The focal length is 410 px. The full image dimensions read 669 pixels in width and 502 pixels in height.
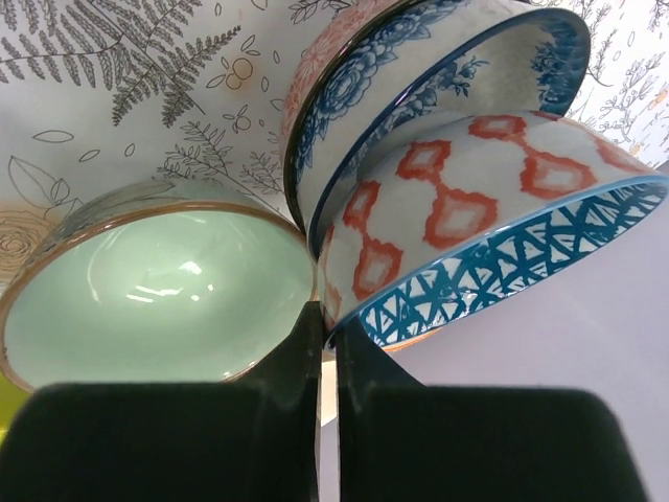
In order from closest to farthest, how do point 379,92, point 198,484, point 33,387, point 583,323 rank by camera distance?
point 198,484
point 379,92
point 33,387
point 583,323

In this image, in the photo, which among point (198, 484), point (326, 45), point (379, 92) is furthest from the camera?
point (326, 45)

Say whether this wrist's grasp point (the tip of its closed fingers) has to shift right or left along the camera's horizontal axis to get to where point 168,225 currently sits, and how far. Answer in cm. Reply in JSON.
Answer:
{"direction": "left", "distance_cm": 7.0}

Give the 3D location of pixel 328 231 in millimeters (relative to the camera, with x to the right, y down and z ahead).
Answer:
(-2, -8, 132)

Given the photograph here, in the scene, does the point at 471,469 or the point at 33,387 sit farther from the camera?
the point at 33,387

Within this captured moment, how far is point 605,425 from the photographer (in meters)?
0.032

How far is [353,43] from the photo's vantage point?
4.62 inches

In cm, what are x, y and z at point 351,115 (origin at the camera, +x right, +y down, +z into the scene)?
(0.5, -3.8, 11.1)

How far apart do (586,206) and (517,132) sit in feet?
0.203

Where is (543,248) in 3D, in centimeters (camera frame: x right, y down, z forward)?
(8.3, -0.3, 16.2)

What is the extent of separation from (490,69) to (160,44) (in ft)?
0.377

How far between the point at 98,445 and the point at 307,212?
0.354 ft

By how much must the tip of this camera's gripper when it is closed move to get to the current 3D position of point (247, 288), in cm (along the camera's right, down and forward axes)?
(-4.2, -0.3, 5.4)

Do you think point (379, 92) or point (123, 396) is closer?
point (123, 396)

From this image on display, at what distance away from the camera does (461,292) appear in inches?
7.11

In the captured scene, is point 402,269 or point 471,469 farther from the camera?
point 402,269

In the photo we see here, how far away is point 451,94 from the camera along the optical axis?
133 millimetres

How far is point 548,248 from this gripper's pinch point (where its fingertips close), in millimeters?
89

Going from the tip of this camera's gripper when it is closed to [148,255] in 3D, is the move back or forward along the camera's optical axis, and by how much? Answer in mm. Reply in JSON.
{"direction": "forward", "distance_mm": 37}

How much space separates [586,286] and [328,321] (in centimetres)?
43.5

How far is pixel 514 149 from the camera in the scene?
0.317ft

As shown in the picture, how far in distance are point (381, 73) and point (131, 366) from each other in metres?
0.171

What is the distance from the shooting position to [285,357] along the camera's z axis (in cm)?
9.1

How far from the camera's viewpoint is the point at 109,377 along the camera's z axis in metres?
0.183

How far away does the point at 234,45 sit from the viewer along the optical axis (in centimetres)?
15.8

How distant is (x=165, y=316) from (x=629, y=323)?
447 millimetres

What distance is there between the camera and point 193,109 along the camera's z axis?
16.8 cm
